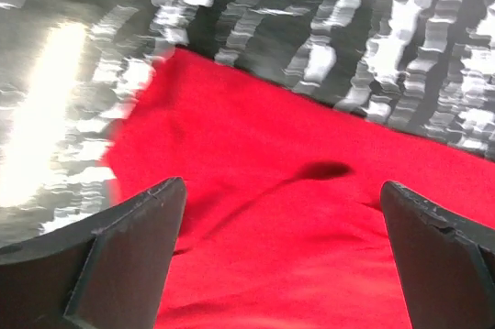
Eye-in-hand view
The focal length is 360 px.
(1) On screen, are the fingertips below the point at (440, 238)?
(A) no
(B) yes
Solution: (A) no
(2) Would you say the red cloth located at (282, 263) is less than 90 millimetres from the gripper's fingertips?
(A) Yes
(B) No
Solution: (B) No
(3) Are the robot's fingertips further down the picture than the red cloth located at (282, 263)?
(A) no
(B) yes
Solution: (A) no
